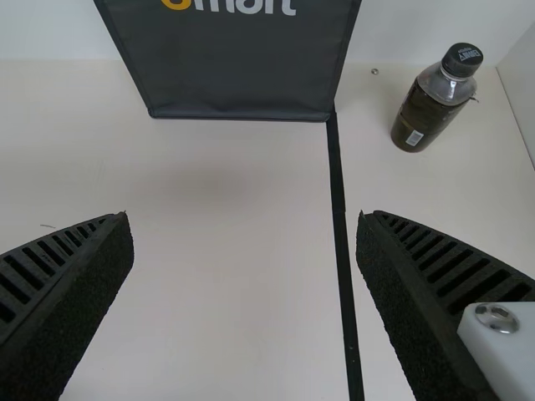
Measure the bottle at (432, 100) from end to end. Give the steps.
Actual size ≈ 16.6 cm
Edges: (395, 144), (478, 48)
Apparent size = √((478 - 395)² + (144 - 48)²) = 127 px
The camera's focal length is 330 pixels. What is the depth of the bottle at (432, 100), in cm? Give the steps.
Depth = focal length × actual size / apparent size = 330 × 16.6 / 127 = 43.1 cm
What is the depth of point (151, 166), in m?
0.500
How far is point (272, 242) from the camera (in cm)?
45.0
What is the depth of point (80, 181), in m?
0.489
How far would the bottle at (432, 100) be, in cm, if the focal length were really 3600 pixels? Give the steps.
Depth = focal length × actual size / apparent size = 3600 × 16.6 / 127 = 470.6 cm
